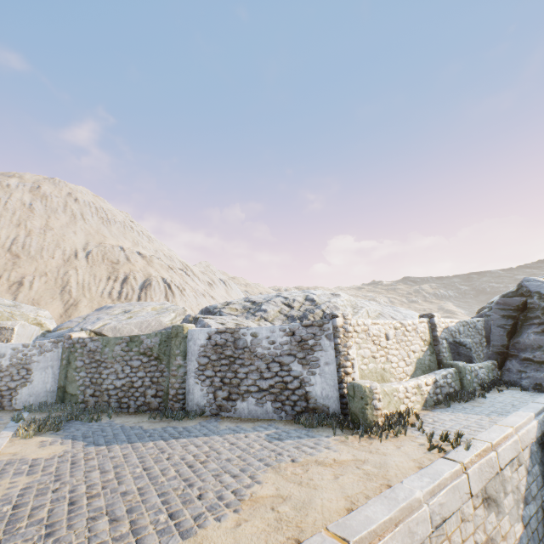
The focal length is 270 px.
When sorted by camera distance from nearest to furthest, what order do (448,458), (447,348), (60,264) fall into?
(448,458) < (447,348) < (60,264)

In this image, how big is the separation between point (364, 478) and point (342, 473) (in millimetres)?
420

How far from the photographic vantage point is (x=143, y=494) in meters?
4.72

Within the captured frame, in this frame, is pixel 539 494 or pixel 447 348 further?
pixel 447 348

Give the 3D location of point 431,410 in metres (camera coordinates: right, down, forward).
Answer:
(5.07, 4.42, 8.66)

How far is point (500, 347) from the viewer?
13.0 metres

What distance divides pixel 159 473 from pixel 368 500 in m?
3.99

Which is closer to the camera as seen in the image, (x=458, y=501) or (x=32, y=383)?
(x=458, y=501)

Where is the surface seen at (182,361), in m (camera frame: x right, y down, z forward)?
(-3.33, 3.33, 10.11)

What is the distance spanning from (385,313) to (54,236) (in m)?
58.6

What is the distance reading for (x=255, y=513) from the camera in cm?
403

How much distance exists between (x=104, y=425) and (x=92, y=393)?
125 inches

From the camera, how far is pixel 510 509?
557 centimetres

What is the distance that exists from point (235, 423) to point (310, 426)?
2.38 metres

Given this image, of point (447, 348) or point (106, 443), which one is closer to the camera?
point (106, 443)

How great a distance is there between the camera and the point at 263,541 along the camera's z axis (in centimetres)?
346

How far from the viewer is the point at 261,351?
928 centimetres

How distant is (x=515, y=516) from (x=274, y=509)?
543 centimetres

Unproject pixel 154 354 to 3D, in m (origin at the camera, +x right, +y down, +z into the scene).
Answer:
(-4.67, 3.25, 10.78)

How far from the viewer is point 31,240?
46.4 metres

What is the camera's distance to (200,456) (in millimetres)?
6129

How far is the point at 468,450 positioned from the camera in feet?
17.8

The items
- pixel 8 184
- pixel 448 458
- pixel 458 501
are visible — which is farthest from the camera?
pixel 8 184
